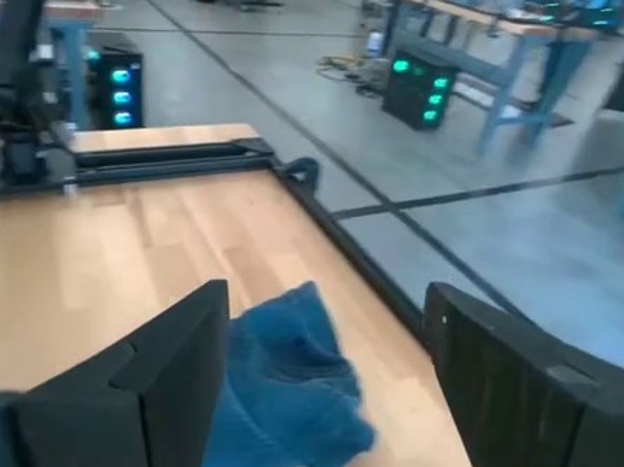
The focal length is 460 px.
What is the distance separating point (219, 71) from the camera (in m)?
4.302

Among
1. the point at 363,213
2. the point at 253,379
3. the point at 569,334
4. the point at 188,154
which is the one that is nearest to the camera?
the point at 253,379

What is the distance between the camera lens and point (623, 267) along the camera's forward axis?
101.22 inches

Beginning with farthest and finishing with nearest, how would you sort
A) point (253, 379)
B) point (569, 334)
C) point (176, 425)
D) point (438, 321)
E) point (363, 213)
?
point (363, 213), point (569, 334), point (253, 379), point (438, 321), point (176, 425)

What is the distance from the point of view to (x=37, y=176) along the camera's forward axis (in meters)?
0.615

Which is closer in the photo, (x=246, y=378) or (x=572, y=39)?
(x=246, y=378)

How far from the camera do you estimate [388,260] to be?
2259 millimetres

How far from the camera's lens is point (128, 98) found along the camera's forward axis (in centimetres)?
268.9

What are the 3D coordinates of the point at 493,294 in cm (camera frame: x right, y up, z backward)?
(82.6, -27.9, -217.0)

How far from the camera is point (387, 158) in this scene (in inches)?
129.28

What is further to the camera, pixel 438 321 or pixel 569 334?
pixel 569 334

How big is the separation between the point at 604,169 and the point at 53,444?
14.610 feet

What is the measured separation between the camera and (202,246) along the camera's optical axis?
0.595m

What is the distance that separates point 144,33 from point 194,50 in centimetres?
72.7

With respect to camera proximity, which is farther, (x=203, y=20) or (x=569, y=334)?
(x=203, y=20)

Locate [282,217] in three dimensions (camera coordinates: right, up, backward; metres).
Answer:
(-0.045, 0.023, -0.684)

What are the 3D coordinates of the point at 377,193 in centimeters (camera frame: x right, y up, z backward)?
(38.5, 23.8, -281.0)

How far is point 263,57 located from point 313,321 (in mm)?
4898

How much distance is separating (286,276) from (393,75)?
11.881 feet

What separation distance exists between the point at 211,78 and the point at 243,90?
35.2 cm

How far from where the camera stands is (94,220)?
0.598 meters

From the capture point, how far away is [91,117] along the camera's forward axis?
106.16 inches

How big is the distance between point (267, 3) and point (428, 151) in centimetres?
393.8
